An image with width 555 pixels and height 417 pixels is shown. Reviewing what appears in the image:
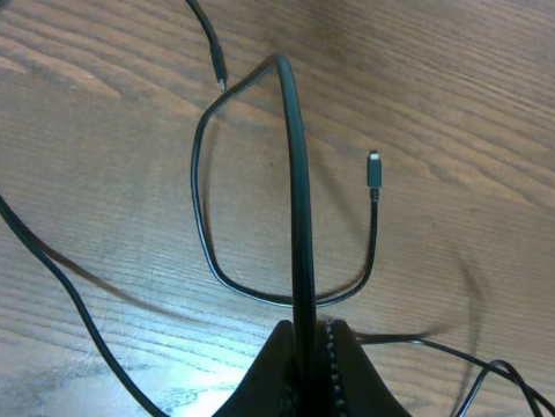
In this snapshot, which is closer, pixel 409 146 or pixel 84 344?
pixel 84 344

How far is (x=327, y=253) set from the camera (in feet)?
0.95

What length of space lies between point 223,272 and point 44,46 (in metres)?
0.20

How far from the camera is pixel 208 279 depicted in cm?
28.0

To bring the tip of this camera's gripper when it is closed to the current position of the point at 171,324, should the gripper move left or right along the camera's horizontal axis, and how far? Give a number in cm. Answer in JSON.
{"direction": "left", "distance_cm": 8.3}

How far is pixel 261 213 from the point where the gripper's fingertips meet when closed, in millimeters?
193

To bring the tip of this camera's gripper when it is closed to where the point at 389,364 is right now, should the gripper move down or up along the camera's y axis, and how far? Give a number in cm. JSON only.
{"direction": "down", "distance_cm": 9.1}

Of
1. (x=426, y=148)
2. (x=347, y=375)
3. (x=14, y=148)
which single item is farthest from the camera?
(x=426, y=148)

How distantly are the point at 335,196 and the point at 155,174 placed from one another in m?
0.13

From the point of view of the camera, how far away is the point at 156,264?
0.908ft

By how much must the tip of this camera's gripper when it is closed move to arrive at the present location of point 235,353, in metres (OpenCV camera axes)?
(-0.039, 0.074, 0.187)

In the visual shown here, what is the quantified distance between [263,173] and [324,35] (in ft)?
0.39

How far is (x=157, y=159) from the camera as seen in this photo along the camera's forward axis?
10.92 inches

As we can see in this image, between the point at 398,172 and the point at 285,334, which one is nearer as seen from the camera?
the point at 285,334

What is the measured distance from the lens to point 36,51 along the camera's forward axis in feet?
0.89

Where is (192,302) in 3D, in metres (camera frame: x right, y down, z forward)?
(-0.061, 0.068, 0.279)

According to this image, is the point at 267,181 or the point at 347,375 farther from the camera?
the point at 267,181

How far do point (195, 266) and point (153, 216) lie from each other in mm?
47

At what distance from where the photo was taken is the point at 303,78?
288 mm

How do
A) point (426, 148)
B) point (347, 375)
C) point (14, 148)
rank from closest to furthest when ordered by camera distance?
point (347, 375), point (14, 148), point (426, 148)

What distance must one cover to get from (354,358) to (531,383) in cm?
33.7

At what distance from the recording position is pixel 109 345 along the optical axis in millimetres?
274

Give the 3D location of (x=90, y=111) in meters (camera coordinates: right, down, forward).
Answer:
(-0.129, -0.067, 0.273)

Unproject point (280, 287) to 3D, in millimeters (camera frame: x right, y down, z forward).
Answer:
(3, 60, 285)

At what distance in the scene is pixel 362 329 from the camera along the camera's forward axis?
0.956ft

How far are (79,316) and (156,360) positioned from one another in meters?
0.06

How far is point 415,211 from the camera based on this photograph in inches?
11.65
